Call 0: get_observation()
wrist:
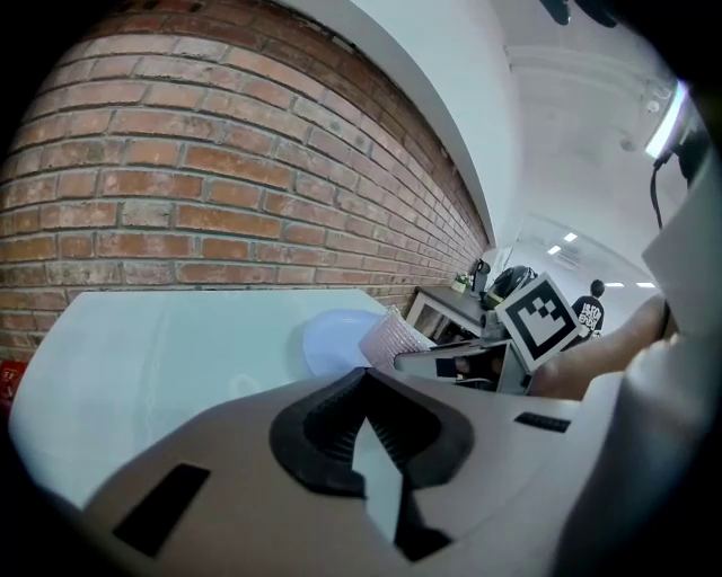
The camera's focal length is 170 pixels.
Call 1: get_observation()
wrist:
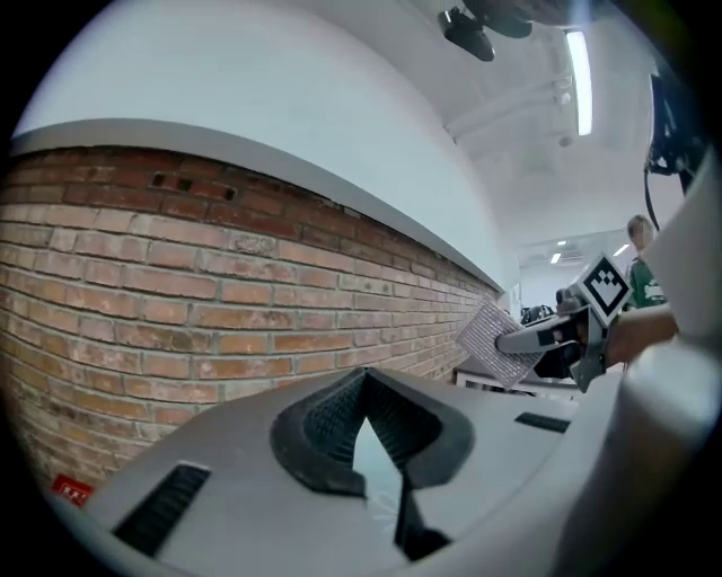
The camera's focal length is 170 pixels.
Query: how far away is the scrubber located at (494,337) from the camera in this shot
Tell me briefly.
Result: Approximately 197 mm.
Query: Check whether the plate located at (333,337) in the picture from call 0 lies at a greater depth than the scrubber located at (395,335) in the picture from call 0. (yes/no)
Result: Yes
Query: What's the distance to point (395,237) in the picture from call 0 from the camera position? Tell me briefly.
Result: That's 664 mm.
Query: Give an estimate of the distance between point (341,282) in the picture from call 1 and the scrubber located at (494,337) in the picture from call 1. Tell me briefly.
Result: 404 mm or so.
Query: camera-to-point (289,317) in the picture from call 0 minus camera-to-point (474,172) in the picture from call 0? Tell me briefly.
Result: I'd say -296 mm.
